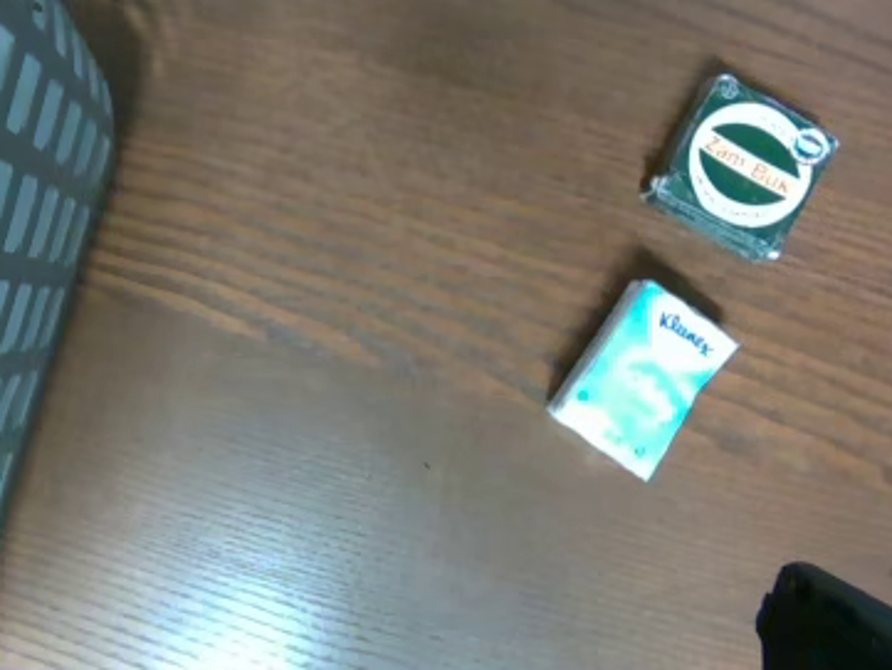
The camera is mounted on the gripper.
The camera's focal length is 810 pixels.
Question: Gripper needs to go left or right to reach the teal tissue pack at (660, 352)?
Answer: right

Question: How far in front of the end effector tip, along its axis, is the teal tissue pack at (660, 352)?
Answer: 0.237 metres

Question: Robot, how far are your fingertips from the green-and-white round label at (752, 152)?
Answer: 0.334 metres

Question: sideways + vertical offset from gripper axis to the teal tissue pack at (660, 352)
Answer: 0.127 metres to the right and 0.090 metres down

